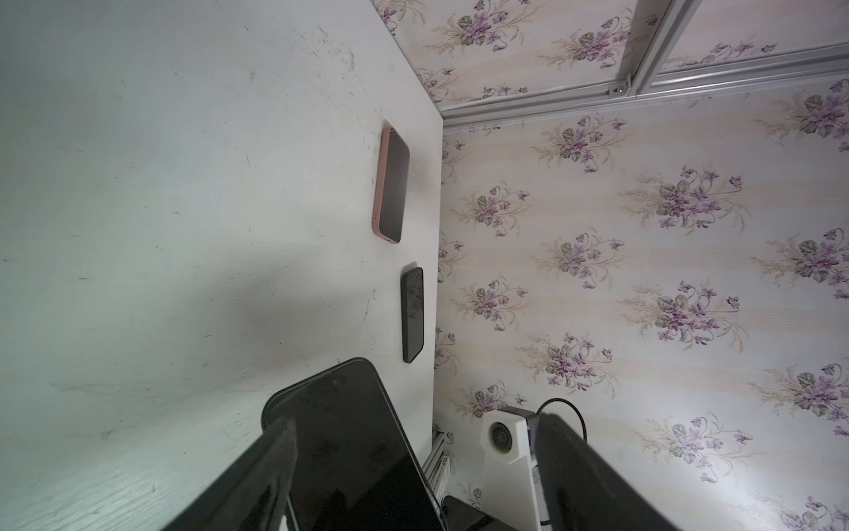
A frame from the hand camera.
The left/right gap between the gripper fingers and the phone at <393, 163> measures 0.04 meters to the left.
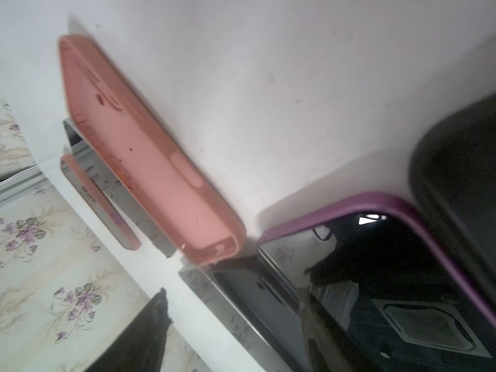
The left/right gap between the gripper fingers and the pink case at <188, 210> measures 0.03 meters to the left.
